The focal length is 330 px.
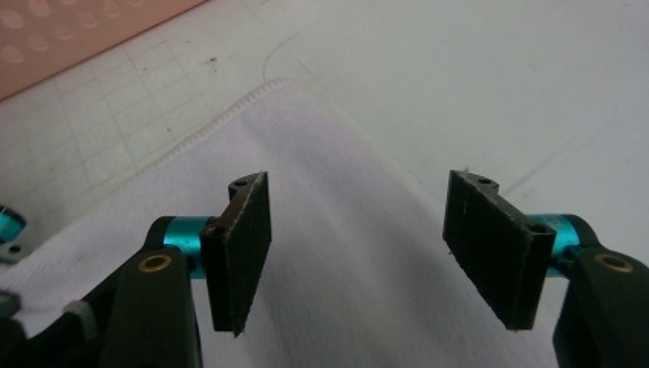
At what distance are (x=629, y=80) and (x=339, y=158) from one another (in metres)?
0.143

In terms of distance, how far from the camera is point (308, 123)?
0.168m

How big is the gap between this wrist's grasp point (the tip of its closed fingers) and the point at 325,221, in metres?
0.032

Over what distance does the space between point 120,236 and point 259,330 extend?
71 mm

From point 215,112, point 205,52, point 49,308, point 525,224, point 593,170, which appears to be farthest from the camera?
point 205,52

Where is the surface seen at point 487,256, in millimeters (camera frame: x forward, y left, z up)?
(79, -39, -17)

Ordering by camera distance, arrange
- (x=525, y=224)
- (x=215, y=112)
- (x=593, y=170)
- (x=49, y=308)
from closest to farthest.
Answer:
(x=525, y=224)
(x=49, y=308)
(x=593, y=170)
(x=215, y=112)

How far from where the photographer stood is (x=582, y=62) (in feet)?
0.542

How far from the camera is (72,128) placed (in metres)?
0.186

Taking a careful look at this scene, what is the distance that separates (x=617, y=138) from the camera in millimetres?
143

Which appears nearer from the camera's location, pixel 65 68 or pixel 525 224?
pixel 525 224

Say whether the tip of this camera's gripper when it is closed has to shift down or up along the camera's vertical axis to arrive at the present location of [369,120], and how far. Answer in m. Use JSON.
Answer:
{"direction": "up", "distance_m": 0.038}

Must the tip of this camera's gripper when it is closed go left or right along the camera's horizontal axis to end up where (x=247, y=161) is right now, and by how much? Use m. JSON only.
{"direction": "left", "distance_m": 0.046}

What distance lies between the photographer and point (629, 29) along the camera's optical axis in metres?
0.171

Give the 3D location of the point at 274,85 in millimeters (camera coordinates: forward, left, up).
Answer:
(182, 27, 54)

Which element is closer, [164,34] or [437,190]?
[437,190]

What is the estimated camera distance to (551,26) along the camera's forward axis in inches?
7.03

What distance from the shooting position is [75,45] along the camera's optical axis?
0.658 ft

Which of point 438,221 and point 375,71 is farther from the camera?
point 375,71

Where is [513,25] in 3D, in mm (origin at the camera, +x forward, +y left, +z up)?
(182, -105, 87)

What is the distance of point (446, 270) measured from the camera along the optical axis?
0.127 meters

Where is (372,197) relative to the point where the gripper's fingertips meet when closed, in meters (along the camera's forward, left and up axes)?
(0.032, -0.012, 0.001)

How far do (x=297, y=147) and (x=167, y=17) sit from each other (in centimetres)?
13.9

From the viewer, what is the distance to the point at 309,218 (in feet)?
0.472

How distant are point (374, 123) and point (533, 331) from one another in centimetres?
10.6

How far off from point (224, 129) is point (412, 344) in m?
0.131

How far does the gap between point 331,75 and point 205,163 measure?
8.1 cm
